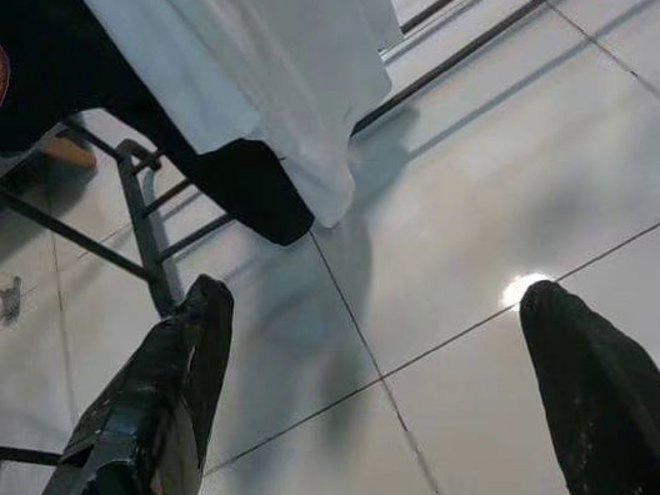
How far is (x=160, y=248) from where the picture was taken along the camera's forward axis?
986mm

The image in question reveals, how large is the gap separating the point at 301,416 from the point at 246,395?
0.350ft

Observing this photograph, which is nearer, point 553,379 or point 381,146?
point 553,379

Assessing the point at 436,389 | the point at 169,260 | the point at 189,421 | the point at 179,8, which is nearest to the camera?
the point at 189,421

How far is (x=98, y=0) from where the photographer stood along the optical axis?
0.335m

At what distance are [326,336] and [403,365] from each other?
13.2cm

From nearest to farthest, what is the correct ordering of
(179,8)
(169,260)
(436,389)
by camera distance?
(179,8) → (436,389) → (169,260)

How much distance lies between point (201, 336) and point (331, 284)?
2.414ft

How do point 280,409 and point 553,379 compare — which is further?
point 280,409

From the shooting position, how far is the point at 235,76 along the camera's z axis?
0.404 metres

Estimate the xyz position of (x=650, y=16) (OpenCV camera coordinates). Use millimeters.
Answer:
(485, -349, 769)

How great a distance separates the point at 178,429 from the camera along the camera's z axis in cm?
7.0

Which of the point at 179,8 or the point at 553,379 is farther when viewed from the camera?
the point at 179,8

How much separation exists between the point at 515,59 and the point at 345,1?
1.272 ft

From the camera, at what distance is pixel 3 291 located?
1.160m

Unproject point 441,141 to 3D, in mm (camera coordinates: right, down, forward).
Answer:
(185, -175, 839)

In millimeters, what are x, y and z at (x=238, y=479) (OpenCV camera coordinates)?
(-137, 346, 745)

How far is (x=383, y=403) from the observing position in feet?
2.311

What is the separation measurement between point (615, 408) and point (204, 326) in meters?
0.063

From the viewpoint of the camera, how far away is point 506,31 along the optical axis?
0.862 metres

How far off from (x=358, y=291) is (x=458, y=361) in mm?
188

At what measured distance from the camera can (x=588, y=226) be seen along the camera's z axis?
68.8cm

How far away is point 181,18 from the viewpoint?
35.9cm
